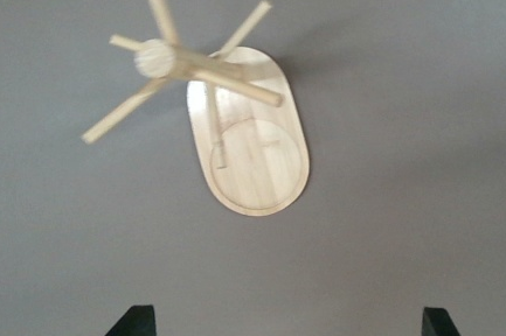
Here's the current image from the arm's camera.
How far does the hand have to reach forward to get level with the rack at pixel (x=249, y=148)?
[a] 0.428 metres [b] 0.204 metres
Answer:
[a] 0.428 metres
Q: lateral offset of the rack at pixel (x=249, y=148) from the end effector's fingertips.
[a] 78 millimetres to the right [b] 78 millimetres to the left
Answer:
[b] 78 millimetres to the left
